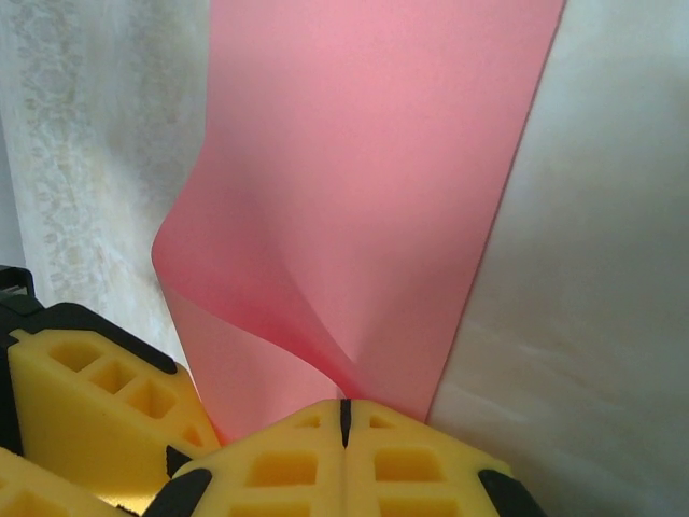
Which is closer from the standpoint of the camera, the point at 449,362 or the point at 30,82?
the point at 449,362

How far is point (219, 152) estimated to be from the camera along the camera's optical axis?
0.127 m

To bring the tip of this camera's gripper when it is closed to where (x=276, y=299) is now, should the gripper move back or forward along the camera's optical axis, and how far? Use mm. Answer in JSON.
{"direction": "forward", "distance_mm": 24}

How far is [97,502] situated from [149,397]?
0.035 meters

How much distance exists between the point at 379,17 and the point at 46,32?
0.925ft

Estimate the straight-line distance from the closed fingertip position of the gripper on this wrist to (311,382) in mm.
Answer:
20

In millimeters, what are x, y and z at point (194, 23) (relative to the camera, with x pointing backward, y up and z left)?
(-127, 72, 45)

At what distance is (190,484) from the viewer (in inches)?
2.37

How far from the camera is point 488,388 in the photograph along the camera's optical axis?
0.242 feet

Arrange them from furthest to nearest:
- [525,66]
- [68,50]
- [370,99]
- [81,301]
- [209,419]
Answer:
1. [81,301]
2. [68,50]
3. [209,419]
4. [370,99]
5. [525,66]

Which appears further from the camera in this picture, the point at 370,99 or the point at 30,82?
the point at 30,82

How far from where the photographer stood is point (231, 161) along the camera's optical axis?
12.2cm

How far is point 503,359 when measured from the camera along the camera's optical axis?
0.071 meters

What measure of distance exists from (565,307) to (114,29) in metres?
0.201

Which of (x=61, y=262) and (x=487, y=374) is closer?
(x=487, y=374)

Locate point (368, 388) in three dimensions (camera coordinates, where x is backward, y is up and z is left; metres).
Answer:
(-0.096, -0.028, -0.005)

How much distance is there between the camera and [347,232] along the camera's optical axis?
9.3 cm

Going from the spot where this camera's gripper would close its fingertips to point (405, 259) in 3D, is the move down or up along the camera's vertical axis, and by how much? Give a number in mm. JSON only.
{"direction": "up", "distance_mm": 36}

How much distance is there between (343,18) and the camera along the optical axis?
3.28 inches

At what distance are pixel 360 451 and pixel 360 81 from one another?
0.068m

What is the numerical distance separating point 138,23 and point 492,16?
0.479 ft

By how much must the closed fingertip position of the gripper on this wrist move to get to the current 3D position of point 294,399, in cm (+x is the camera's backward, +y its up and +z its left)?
(-2.5, -0.3, 1.5)

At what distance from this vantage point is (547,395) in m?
0.066

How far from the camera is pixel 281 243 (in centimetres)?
11.1

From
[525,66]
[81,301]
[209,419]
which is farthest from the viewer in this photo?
[81,301]

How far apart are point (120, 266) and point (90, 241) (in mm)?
57

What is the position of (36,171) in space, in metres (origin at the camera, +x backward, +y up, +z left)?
(-0.373, 0.081, 0.275)
